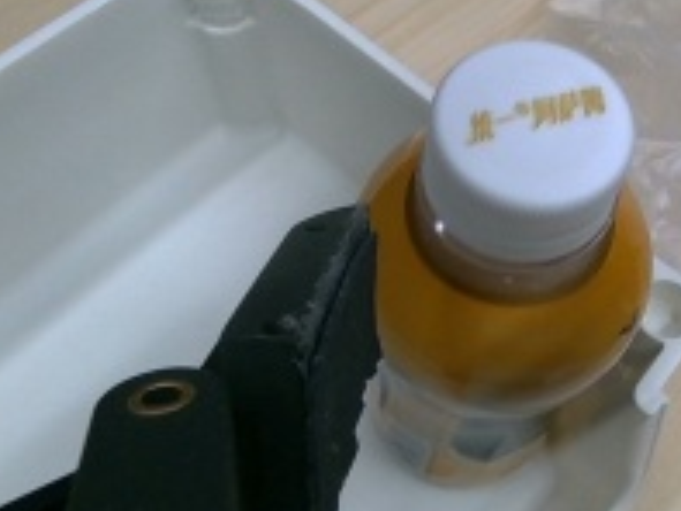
Tell me the distance between the orange juice bottle seen at (516, 284) and pixel (305, 157).
[a] 33.6 cm
[b] 5.8 cm
[c] 18.7 cm
[d] 10.4 cm
c
need distance pixel (420, 5) to pixel (126, 395)
[a] 28.4 cm
[b] 15.4 cm
a
how far away is the orange juice bottle seen at (516, 284) from the camera in this shot
[a] 4.7 cm
[b] 7.3 cm
[c] 3.0 cm
[d] 11.5 cm
d
